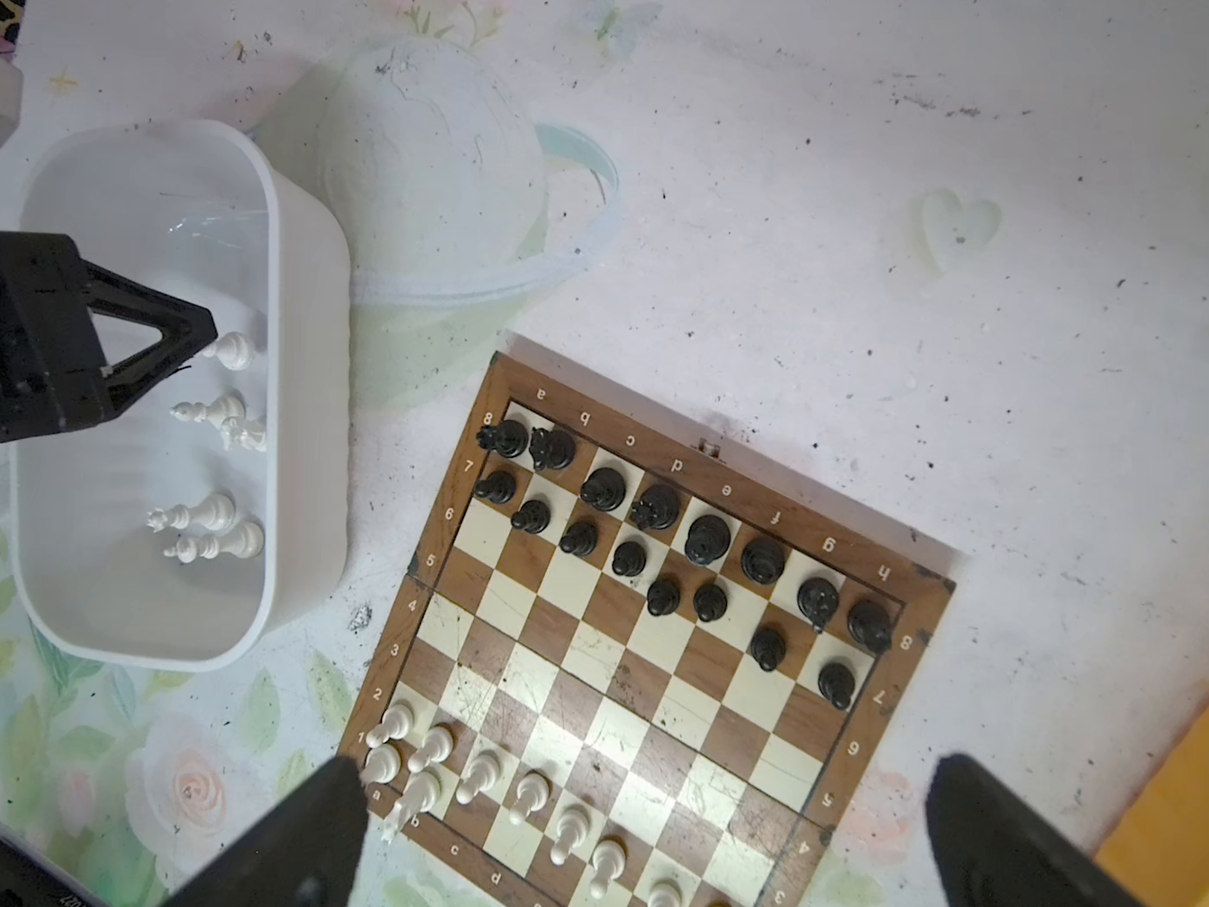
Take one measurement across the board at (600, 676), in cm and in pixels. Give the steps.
True span ≈ 24.0 cm
Edge pixels: (401, 585), (853, 793)
Span in pixels = √((853 − 401)² + (793 − 585)²) = 498 px
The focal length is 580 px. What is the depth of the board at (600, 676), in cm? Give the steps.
Distance = focal length × true span / span in pixels = 580 × 24.0 / 498 = 28.0 cm
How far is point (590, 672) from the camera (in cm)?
28.6
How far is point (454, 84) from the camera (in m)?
0.314
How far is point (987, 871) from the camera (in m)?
0.076
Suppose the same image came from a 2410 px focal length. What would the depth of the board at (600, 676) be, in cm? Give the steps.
Distance = focal length × true span / span in pixels = 2410 × 24.0 / 498 = 116.1 cm
